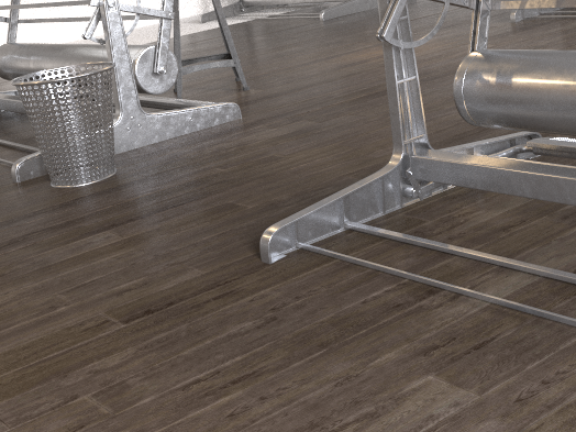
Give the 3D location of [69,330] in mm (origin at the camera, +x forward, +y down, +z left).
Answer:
(2038, 234, 450)

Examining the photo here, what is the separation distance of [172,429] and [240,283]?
60cm

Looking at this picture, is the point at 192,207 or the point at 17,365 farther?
the point at 192,207

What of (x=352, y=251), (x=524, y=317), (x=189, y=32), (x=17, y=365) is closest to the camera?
(x=524, y=317)

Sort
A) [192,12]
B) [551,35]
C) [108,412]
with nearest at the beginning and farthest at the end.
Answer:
1. [108,412]
2. [551,35]
3. [192,12]

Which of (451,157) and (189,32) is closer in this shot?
(451,157)

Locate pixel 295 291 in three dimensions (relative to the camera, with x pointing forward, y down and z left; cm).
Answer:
(206, 16, -1)

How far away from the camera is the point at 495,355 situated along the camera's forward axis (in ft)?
5.41

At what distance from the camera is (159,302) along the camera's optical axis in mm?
2109

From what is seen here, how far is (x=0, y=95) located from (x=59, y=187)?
1.71 m

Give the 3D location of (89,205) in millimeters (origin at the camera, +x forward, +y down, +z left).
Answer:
(2990, -35, 608)

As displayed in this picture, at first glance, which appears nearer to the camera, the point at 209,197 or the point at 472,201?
the point at 472,201

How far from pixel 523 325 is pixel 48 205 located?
1784 millimetres

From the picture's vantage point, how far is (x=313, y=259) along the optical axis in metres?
2.22

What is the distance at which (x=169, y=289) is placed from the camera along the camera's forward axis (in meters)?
2.18

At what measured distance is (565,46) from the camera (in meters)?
4.47

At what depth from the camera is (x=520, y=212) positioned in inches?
91.4

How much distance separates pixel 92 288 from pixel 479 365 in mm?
995

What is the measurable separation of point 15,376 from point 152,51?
84.2 inches

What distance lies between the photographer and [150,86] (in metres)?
3.80

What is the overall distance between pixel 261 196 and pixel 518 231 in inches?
33.4

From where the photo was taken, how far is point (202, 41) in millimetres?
7072

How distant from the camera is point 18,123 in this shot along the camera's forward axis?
4.69 m
